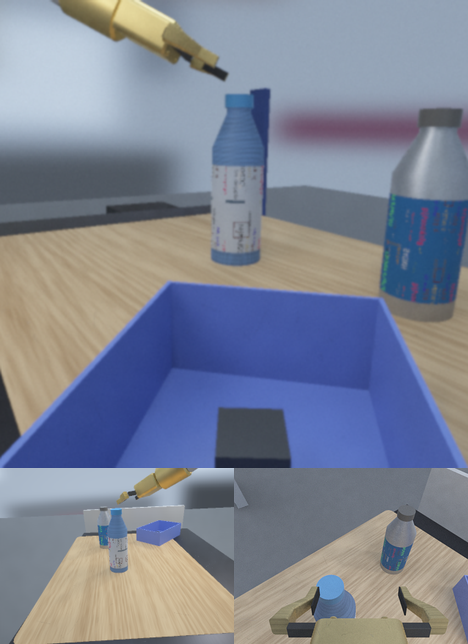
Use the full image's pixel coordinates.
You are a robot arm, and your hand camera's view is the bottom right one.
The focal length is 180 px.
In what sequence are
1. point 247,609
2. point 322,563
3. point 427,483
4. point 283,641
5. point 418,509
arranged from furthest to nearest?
point 418,509, point 427,483, point 322,563, point 247,609, point 283,641

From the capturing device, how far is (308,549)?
1.277 meters

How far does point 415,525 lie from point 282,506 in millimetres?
1379

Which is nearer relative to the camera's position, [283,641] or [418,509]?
[283,641]

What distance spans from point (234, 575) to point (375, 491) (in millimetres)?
1341

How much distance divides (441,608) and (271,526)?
4.552 feet

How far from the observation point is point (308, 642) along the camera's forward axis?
12.85 inches

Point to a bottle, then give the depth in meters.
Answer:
(334, 599), 0.187 meters

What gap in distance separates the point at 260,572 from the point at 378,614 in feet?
3.351

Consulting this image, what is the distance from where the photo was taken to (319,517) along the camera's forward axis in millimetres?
1496

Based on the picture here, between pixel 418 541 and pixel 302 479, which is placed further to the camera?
pixel 302 479

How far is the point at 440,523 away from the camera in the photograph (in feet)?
2.076

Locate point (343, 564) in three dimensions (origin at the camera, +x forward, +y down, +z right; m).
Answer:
(0.433, 0.021, -0.017)

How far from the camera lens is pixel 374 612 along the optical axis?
357 millimetres

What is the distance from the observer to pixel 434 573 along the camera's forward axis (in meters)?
0.412

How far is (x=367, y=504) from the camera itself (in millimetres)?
1599

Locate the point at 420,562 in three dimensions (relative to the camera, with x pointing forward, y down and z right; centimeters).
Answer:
(43.2, 1.7, 17.2)

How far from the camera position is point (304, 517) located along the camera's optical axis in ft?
4.913
